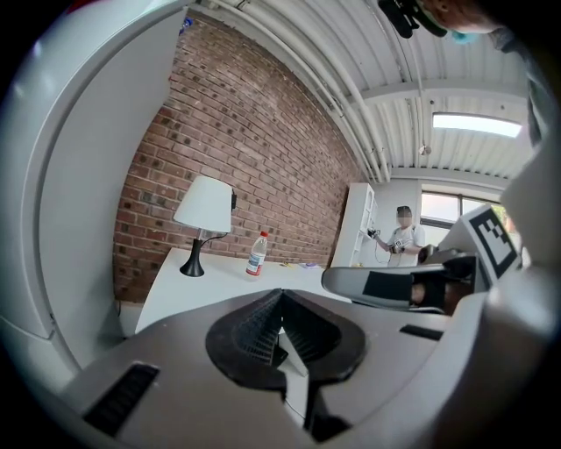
- If you measured straight from the surface at (192, 201) to the desk seen at (220, 281) with a ruler, what would you get, in centimeters? Roughly is fine. Just the number.
= 32
- Along the viewing direction, how far away is the desk seen at (220, 281), in centimeters? Roughly is fine. Just the number.
= 47
- Please report the distance between the lens and the surface at (314, 206). (in centimeters) Roughly is fine. Just the number.
= 138
- From the camera, how far is the surface at (257, 154), in centimeters? Roughly is fine. Just the number.
= 87
